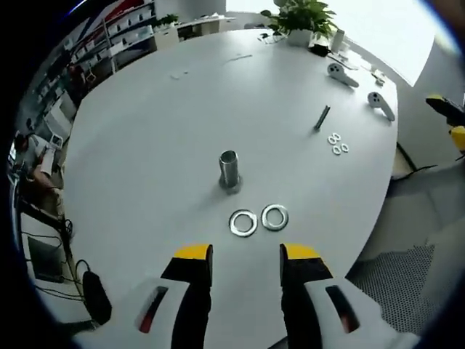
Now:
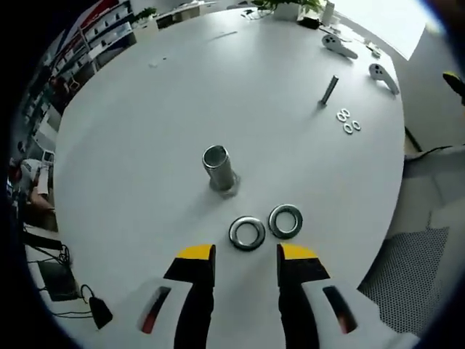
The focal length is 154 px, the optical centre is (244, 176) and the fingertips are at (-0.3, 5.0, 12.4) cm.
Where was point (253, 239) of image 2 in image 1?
[247, 228]
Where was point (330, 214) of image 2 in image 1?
[313, 217]
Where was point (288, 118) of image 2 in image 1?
[287, 136]
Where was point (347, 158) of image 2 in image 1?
[333, 174]
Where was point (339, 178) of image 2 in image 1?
[324, 190]
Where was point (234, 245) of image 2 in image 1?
[232, 232]
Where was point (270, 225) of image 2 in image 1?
[262, 218]
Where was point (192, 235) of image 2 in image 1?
[196, 225]
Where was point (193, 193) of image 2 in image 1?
[201, 187]
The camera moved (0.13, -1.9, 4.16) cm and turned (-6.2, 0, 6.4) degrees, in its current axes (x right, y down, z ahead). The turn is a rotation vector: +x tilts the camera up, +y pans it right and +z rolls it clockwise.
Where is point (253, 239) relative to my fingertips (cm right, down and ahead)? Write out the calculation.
Same point in image 1: (247, 228)
Lens distortion: small
Corrected for the turn = (247, 228) rotated by (6.2, 0, -6.4) degrees = (252, 209)
Parallax in y = 209 − 239 = -30 px
Pixels from centre = 209 − 176 = 33 px
Depth = (focal length × move down − pixels from centre × move ahead) / parallax = (154 × (-1.9) − 33 × 4.16) / (-30) = (-292.6 − 137.28) / (-30) = -429.88 / (-30) = 14.3 cm
Right of the camera ≈ 0.8 cm
Down from the camera ≈ 6.1 cm
From the fingertips = (right, down, depth) − fingertips = (0.8, 6.1, 14.3) − (-0.3, 5.0, 12.4) = (1.1, 1.1, 1.9) cm
Is that point where the fingertips would close? no
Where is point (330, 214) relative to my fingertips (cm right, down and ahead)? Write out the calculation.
Same point in image 1: (313, 217)
Lens distortion: too large to triangulate
Estimated depth ≈ 15.0 cm
Right of the camera ≈ 9.5 cm
Down from the camera ≈ 4.2 cm
From the fingertips = (right, down, depth) − fingertips = (9.5, 4.2, 15.0) − (-0.3, 5.0, 12.4) = (9.8, -0.8, 2.6) cm
Is that point where the fingertips would close? no
